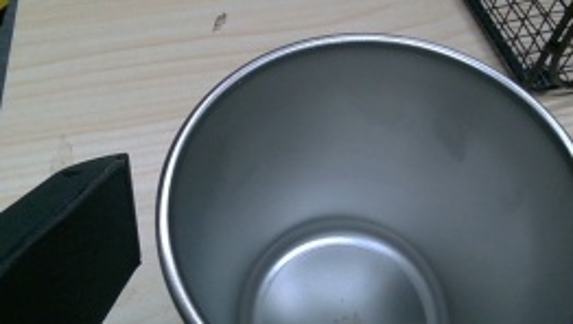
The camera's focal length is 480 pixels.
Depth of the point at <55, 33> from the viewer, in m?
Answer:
Roughly 0.27 metres from the viewpoint.
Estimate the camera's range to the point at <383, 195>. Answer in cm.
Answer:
12 centimetres.
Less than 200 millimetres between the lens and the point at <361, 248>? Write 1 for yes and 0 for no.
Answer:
1
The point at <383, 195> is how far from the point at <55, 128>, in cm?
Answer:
Just about 17 centimetres.
